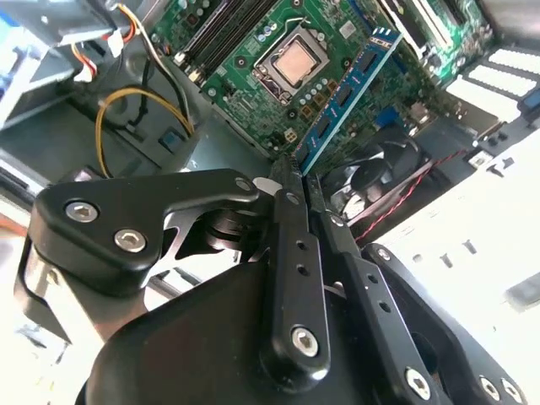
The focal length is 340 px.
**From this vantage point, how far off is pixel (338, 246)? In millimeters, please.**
108 mm.

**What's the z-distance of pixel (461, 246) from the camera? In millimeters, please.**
467 mm.

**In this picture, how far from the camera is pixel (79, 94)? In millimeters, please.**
346 mm.

